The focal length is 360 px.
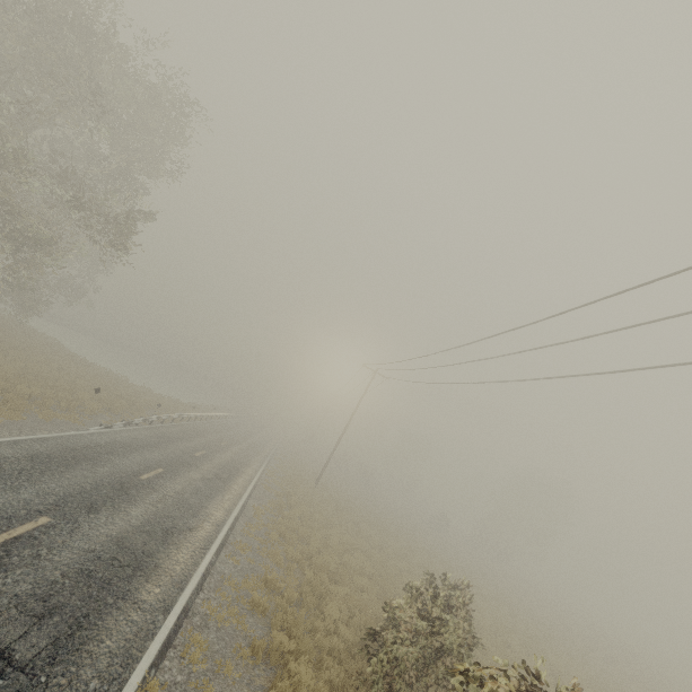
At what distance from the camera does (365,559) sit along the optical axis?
18768mm

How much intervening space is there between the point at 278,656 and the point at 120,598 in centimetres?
361

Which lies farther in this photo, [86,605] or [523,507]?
[523,507]

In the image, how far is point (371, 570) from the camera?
56.3ft

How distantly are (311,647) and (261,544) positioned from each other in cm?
626

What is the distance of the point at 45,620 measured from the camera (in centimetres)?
592

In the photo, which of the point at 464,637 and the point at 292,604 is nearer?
the point at 464,637

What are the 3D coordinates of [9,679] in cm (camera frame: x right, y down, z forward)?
(-446, 444, 484)

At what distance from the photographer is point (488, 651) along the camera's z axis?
14.7 metres

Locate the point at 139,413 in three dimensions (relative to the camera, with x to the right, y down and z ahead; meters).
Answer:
(-13.87, 4.62, 24.50)

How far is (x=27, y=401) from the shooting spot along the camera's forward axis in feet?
52.1

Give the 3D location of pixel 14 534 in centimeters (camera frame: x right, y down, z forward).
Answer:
(-669, 382, 737)

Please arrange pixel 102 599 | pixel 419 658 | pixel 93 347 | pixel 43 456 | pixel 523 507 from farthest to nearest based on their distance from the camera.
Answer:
1. pixel 93 347
2. pixel 523 507
3. pixel 43 456
4. pixel 419 658
5. pixel 102 599

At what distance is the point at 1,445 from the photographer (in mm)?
10801

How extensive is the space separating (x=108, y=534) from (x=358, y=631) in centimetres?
780

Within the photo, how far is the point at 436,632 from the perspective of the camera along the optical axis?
8.79 meters

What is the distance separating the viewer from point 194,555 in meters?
10.4

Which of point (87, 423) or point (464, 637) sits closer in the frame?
point (464, 637)

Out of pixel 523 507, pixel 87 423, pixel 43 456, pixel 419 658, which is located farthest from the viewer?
pixel 523 507
